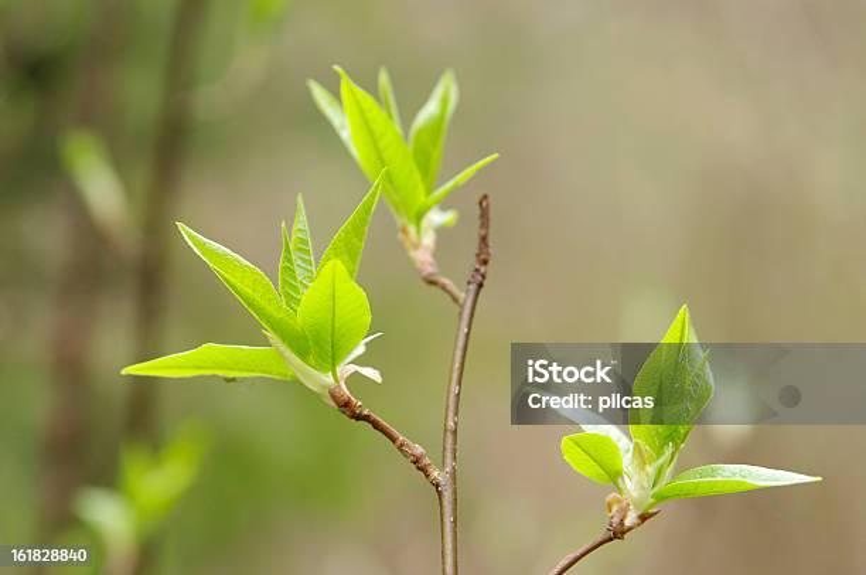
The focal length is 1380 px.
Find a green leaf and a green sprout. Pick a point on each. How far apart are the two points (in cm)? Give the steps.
Green leaf: at (217, 363), depth ≈ 28.2 cm
Green sprout: at (289, 309), depth ≈ 28.8 cm
Difference in the image plane ≈ 1.8 cm
Depth difference = 28.8 - 28.2 = 0.6 cm
Straight-line distance = √(difference in the image plane² + depth difference²) = √(1.8² + 0.6²) = 1.9 cm
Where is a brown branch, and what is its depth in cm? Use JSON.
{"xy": [387, 432], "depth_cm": 28.4}
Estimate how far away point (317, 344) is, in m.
0.286
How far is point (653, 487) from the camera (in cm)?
29.4
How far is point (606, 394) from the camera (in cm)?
30.8
